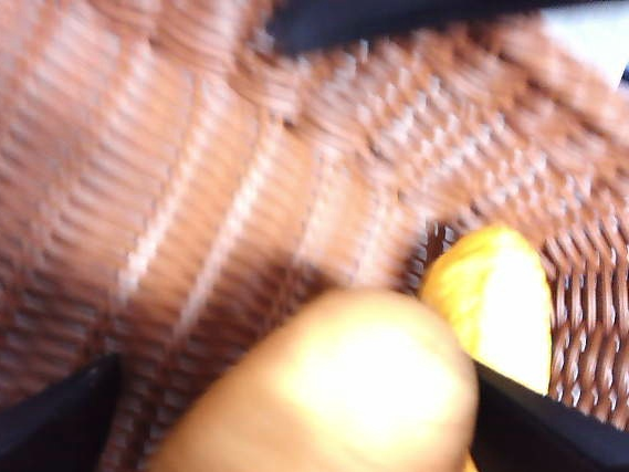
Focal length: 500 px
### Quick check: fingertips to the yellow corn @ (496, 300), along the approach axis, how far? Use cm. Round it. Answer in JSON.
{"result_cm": 1}

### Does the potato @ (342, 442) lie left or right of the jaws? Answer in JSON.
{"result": "right"}

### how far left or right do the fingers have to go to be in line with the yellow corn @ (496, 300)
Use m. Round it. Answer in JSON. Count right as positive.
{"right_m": 0.06}

